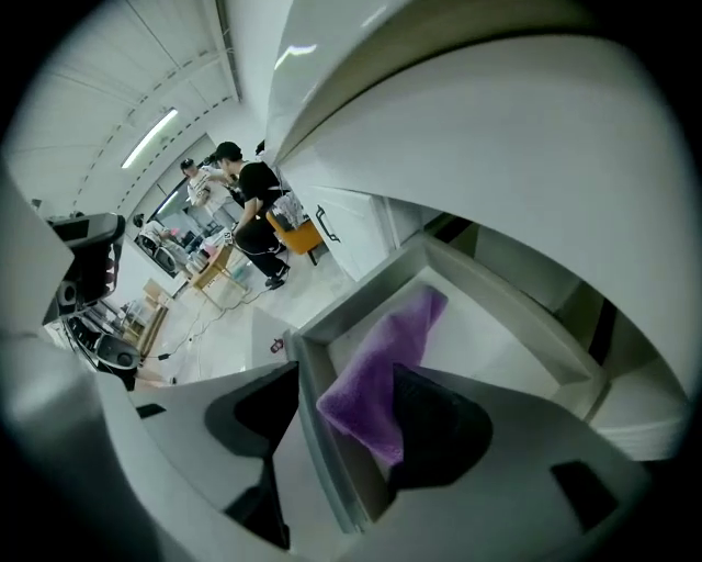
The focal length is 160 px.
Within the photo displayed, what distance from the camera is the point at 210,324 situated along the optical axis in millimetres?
1580

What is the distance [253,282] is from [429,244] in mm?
1870

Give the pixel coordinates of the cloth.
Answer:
[385,367]

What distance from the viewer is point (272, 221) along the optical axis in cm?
103.5

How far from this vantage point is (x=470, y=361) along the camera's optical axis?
0.146 meters

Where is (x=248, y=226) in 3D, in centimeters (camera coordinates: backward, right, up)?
(-112.7, -75.9, 43.9)

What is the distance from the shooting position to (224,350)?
3.985ft

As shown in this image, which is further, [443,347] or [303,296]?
[303,296]

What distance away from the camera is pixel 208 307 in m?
1.836

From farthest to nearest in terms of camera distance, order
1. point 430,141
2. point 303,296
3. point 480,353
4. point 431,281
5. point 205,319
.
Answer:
point 205,319 → point 303,296 → point 431,281 → point 480,353 → point 430,141

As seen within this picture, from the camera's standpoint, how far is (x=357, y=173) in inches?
6.28

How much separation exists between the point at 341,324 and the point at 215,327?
194.2 cm

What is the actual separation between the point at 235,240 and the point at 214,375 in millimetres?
1156

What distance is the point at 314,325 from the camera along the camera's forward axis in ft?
0.725

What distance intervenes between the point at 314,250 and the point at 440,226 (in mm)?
1364

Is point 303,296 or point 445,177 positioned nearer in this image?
point 445,177

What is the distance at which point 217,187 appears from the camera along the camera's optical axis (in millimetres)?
1612

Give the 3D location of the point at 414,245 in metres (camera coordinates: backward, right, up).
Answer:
(-0.208, 0.089, 0.051)
